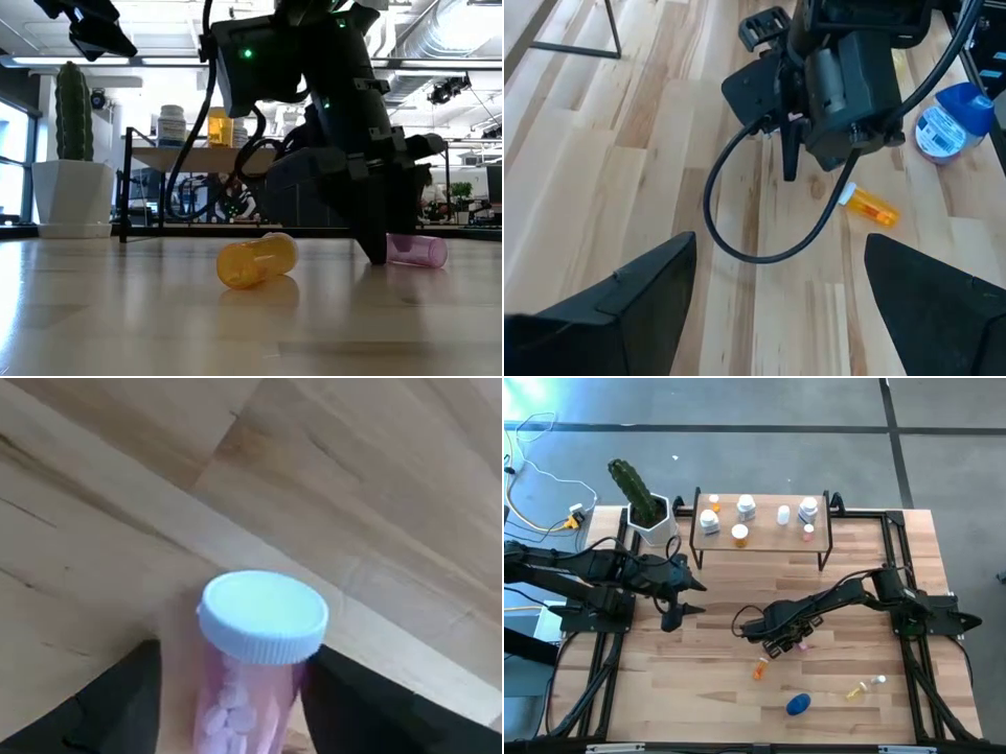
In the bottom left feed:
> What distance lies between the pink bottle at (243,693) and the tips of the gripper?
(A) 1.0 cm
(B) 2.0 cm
(B) 2.0 cm
